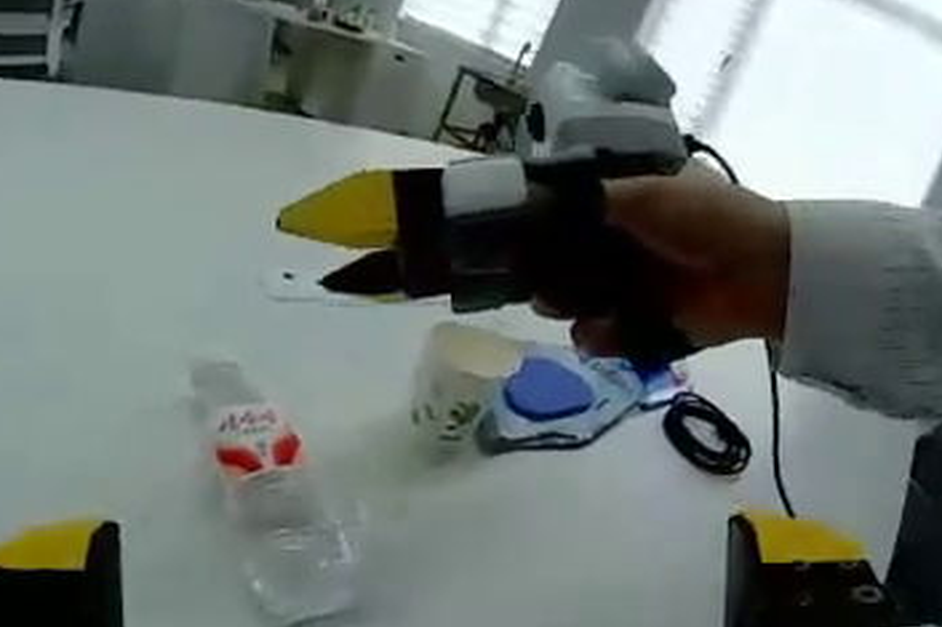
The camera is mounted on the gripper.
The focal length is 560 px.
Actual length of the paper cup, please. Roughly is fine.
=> ~9 cm
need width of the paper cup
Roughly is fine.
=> ~5 cm
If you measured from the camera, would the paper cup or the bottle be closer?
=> the bottle
